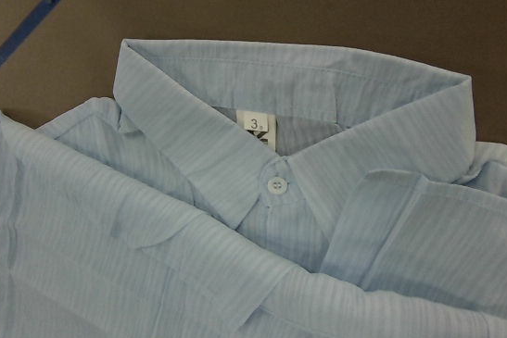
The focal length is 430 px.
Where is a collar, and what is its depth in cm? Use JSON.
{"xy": [404, 111], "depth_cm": 22.5}
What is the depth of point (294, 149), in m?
0.253
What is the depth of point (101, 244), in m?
0.307
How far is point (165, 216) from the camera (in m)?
0.280
